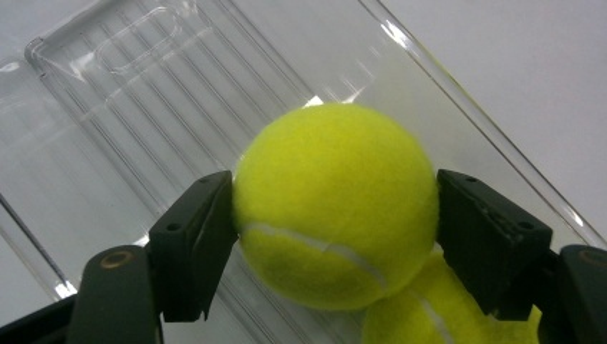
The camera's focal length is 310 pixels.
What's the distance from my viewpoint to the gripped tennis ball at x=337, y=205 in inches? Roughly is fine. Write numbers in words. three inches
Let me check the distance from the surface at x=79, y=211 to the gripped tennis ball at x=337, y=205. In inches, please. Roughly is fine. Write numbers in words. five inches
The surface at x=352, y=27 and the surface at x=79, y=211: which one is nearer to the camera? the surface at x=79, y=211
